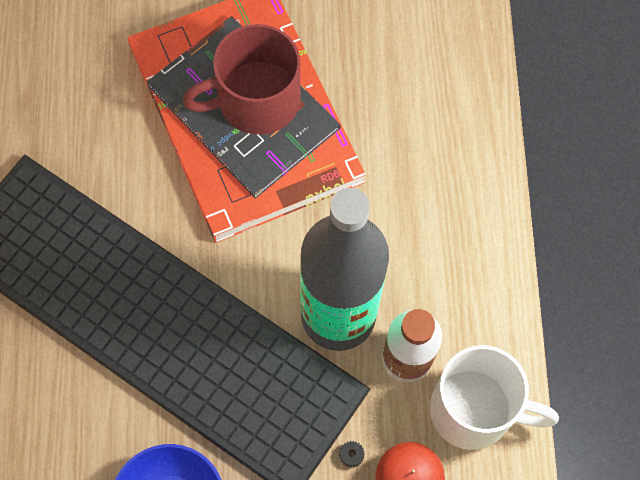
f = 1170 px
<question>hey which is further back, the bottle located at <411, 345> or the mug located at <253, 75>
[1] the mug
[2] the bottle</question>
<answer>1</answer>
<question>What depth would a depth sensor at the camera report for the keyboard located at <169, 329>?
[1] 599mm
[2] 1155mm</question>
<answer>2</answer>
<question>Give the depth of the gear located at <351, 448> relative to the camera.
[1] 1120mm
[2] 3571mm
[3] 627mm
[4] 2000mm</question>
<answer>1</answer>
